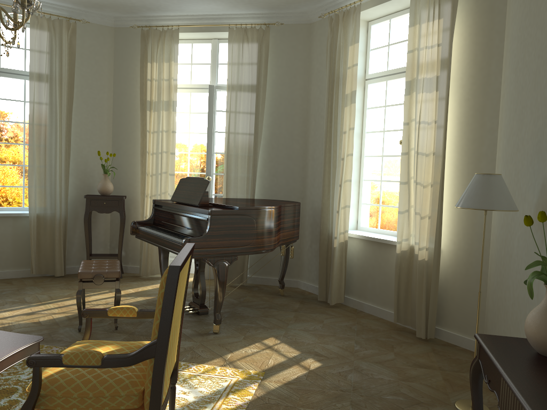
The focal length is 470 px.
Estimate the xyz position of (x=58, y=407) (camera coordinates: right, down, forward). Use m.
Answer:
(-0.91, 0.86, 2.01)

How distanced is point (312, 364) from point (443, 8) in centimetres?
332

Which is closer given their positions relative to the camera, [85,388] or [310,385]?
[85,388]

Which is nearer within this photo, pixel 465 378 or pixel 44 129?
pixel 465 378

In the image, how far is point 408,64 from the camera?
15.1 feet

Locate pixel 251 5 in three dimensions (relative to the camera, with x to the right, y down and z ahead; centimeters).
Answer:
(-27, -250, 592)

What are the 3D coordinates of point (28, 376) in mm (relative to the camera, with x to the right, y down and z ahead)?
(-1713, 1198, 3314)

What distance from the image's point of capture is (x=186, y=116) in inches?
272

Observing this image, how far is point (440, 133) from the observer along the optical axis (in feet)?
14.2

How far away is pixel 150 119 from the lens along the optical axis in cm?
648

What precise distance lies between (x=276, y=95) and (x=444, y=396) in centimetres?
427

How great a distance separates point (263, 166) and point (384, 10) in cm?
242

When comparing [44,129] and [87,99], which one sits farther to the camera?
[87,99]

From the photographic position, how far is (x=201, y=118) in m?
6.86

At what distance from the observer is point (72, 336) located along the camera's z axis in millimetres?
4154

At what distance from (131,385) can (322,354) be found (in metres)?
2.23

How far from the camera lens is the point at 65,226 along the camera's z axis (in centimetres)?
644

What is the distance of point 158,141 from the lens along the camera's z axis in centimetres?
648

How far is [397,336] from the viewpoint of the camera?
179 inches

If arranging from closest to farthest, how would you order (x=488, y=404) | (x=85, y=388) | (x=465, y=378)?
(x=85, y=388) → (x=488, y=404) → (x=465, y=378)

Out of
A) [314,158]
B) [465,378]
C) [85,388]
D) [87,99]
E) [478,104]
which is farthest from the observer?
[87,99]

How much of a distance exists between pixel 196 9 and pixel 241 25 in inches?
24.4

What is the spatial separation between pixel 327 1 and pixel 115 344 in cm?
475
